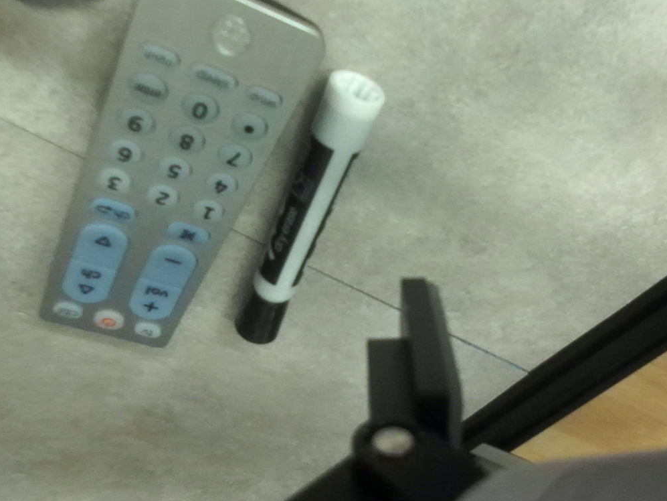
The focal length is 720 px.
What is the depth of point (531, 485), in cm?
7.9
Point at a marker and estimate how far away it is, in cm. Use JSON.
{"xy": [353, 95], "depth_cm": 21.6}
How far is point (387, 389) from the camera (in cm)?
12.4
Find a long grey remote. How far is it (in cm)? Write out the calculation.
Location: (219, 53)
Endpoints: (93, 134), (251, 185)
Size in the image = sqrt((251 - 93)**2 + (185 - 134)**2) = 166 px
Actual size ~ 4.7 cm
Depth = focal length * actual size / size in the image = 720 * 4.7 / 166 = 20.4 cm
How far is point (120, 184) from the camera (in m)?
0.221
